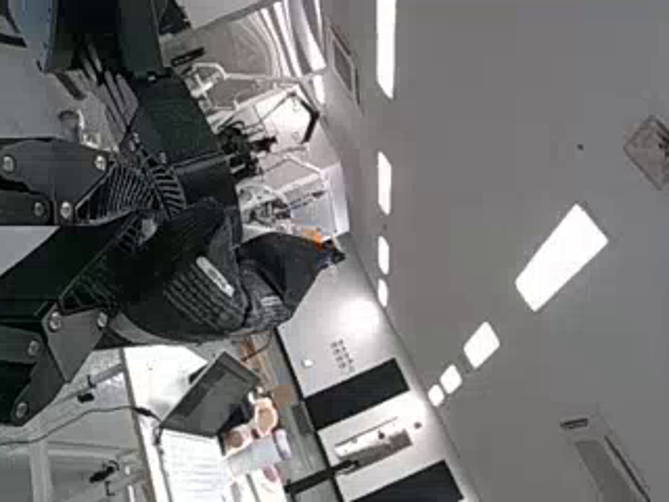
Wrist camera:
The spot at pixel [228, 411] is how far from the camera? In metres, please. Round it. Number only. 1.3
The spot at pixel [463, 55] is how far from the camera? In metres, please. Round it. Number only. 3.1
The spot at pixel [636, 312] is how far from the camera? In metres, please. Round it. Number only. 2.6
